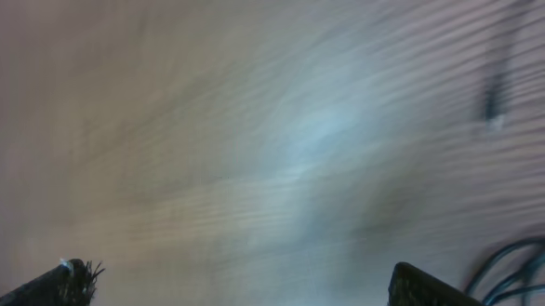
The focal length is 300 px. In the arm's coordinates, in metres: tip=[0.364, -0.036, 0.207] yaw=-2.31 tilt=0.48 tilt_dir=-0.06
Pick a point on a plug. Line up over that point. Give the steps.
Plug: at (494, 103)
Where the gripper would land: (313, 190)
Gap right in the picture ≈ 0.147 m
Gap up in the picture ≈ 0.080 m
Picture right, in the arm's axes = (cos(yaw), sin(yaw)) = (cos(-2.31), sin(-2.31)) = (-0.674, -0.739)
Picture up, in the arm's axes = (-sin(yaw), cos(yaw)) = (0.739, -0.674)
Move = gap right × picture right + gap up × picture up = 0.147 × (-0.674, -0.739) + 0.080 × (0.739, -0.674) = (-0.040, -0.163) m
Goal = tip + move = (0.364, -0.036) + (-0.040, -0.163) = (0.324, -0.199) m
Distance to move = √((-0.040)² + (-0.163)²) = 0.168 m
Lined up to begin with (within 0.02 m)? 0.168 ≥ 0.02, so no
